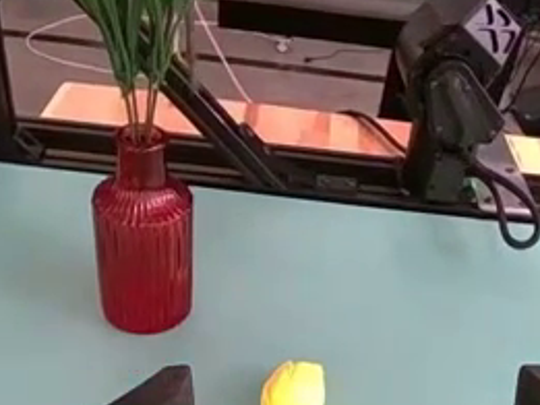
To move the red vase toward the middle of the image, do I slide it left or right?
A. left
B. right

B.

Which half of the picture (left or right) would you mask so that the red vase stays visible?
A. left
B. right

B.

